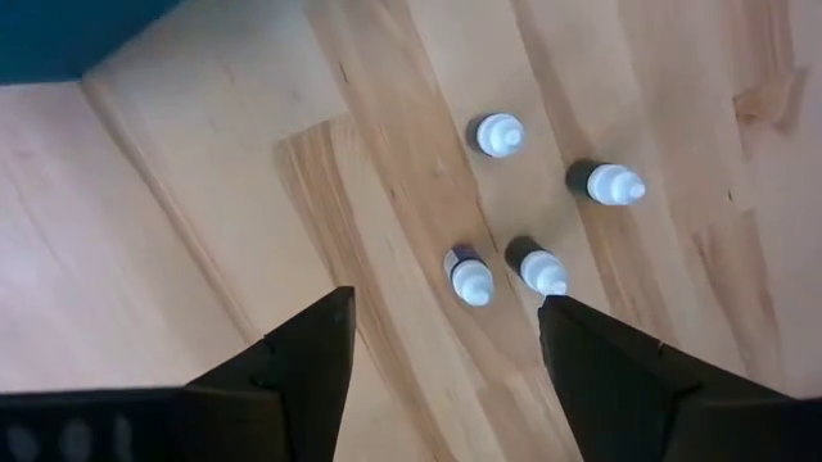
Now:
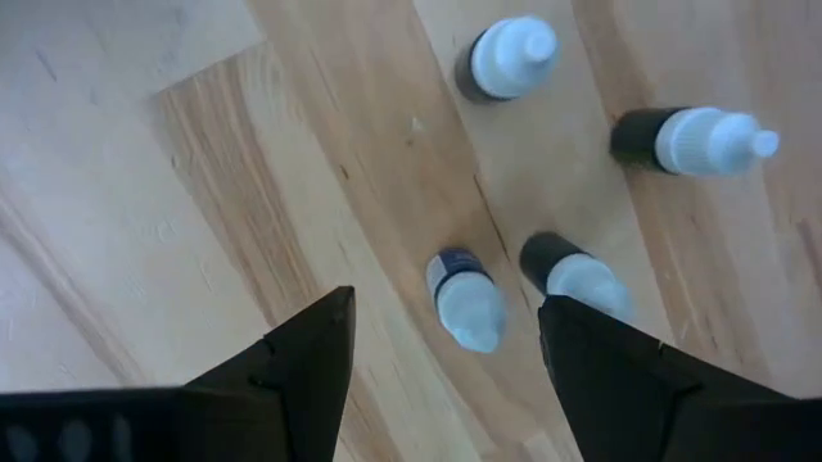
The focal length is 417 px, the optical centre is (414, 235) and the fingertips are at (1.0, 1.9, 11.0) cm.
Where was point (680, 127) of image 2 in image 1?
[598, 177]
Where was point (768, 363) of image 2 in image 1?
[676, 327]
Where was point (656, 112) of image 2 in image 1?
[589, 164]
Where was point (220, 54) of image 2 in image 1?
[320, 118]
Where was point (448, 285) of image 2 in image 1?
[458, 268]
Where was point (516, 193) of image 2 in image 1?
[504, 210]
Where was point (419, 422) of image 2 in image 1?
[434, 365]
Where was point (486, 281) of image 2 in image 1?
[482, 266]
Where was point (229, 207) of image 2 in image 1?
[318, 216]
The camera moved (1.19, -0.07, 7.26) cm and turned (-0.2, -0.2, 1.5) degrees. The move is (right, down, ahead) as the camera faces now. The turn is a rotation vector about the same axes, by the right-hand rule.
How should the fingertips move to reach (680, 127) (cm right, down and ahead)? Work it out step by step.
Same point in image 1: (598, 177)
Lens distortion: small
With the camera's turn undone = (598, 177) rotated by (0.2, 0.2, -1.5) degrees = (598, 171)
Parallax in x = 598 − 680 = -82 px
Pixels from centre = 598 − 414 = 184 px
Depth = (focal length × move right − pixels from centre × move ahead) / parallax = (417 × 1.19 − 184 × 7.26) / (-82) = (496.23 − 1335.84) / (-82) = -839.61 / (-82) = 10.2 cm
Right of the camera = (x − centre x) × depth / focal length = (680 − 414) × 10.2 / 417 = 6.5 cm
Down from the camera = (y − centre y) × depth / focal length = (127 − 235) × 10.2 / 417 = -2.6 cm
From the fingertips = (right, down, depth) − fingertips = (6.5, -2.6, 10.2) − (1.0, 1.9, 11.0) = (5.5, -4.5, -0.8) cm
Would the fingertips close on that exact spot? no
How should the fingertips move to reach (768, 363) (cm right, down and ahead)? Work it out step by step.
Same point in image 1: (676, 327)
Lens distortion: small
With the camera's turn undone = (676, 327) rotated by (0.2, 0.2, -1.5) degrees = (680, 319)
Parallax in x = 680 − 768 = -88 px
Pixels from centre = 680 − 414 = 266 px
Depth = (focal length × move right − pixels from centre × move ahead) / parallax = (417 × 1.19 − 266 × 7.26) / (-88) = (496.23 − 1931.16) / (-88) = -1434.93 / (-88) = 16.3 cm
Right of the camera ≈ 14.1 cm
Down from the camera ≈ 5.1 cm
From the fingertips = (right, down, depth) − fingertips = (14.1, 5.1, 16.3) − (1.0, 1.9, 11.0) = (13.1, 3.2, 5.3) cm
Would the fingertips close on that exact spot? no
